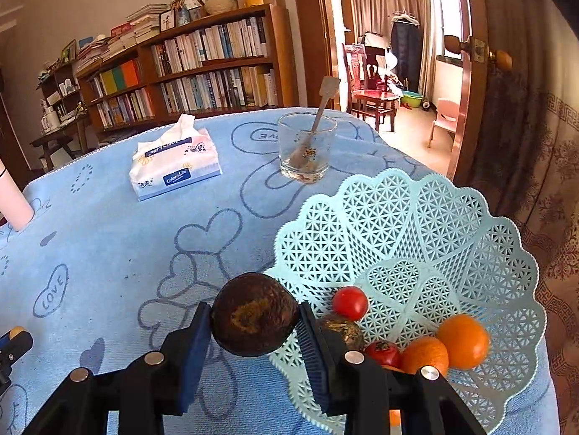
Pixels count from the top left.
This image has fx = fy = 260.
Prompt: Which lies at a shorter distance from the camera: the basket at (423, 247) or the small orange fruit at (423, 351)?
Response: The small orange fruit.

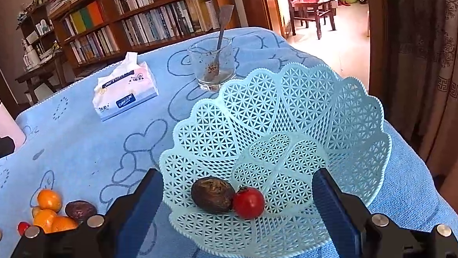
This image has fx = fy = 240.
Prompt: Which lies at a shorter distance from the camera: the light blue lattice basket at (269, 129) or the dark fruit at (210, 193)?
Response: The dark fruit.

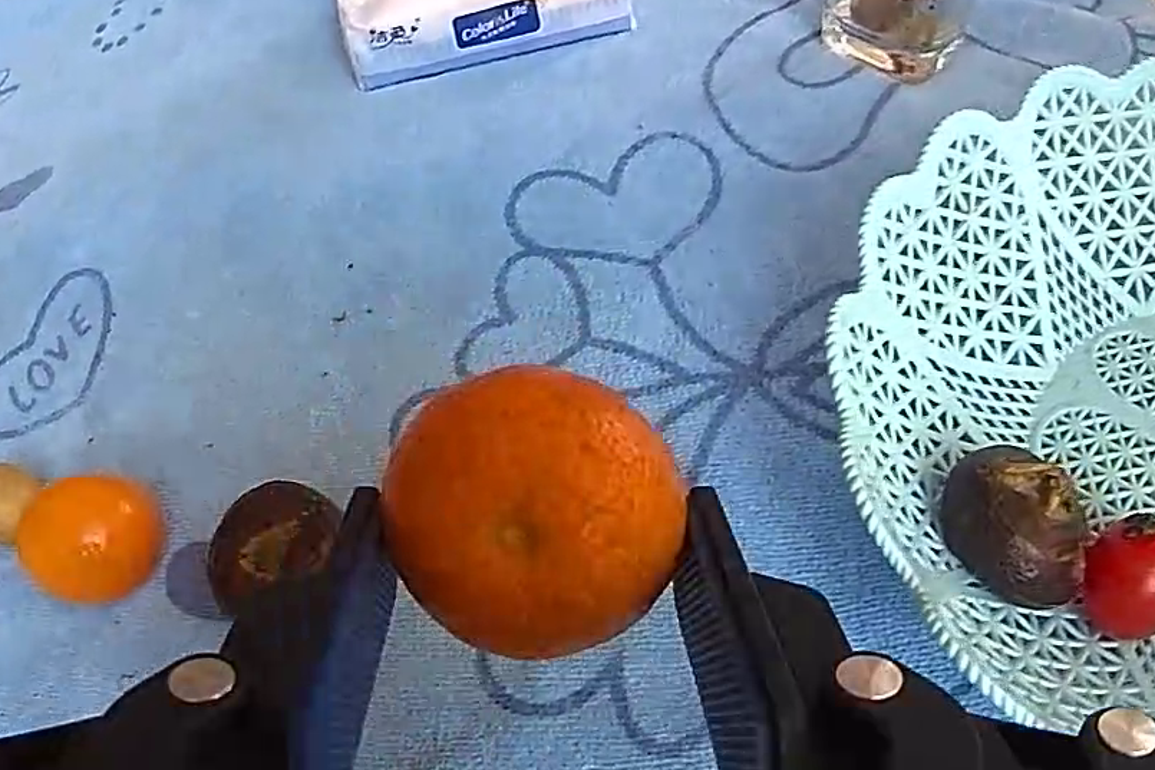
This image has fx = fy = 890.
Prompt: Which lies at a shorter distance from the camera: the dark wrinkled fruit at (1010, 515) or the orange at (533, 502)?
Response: The orange.

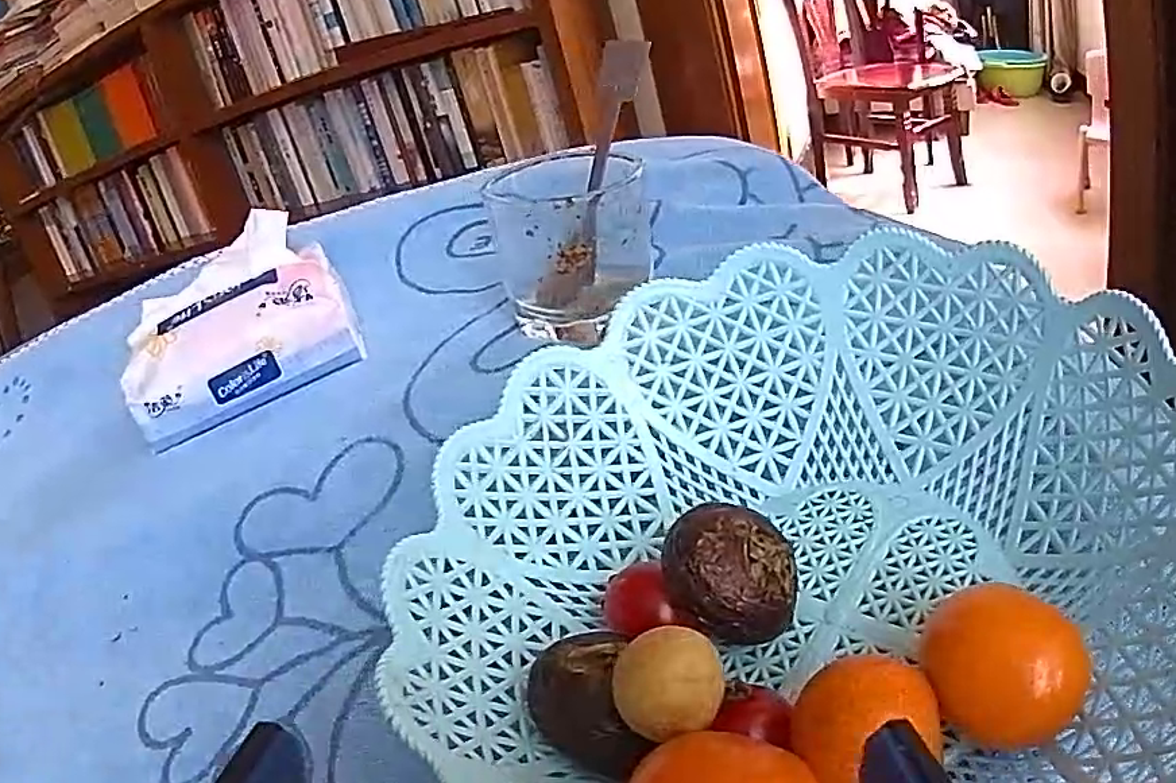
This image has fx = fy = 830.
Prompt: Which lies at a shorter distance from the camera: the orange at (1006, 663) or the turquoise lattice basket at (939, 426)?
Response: The orange.

